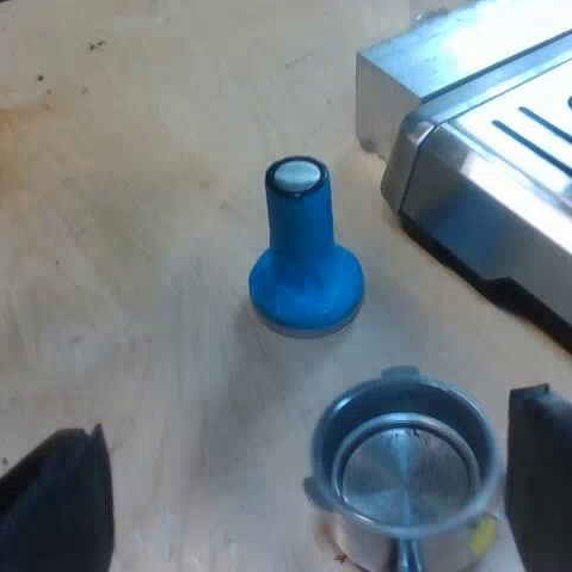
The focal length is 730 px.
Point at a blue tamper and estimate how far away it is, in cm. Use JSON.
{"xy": [303, 250], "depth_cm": 29.0}
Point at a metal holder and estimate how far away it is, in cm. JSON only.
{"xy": [405, 471], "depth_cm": 24.8}
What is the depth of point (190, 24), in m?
0.496
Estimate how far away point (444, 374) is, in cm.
29.6
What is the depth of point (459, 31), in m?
0.371
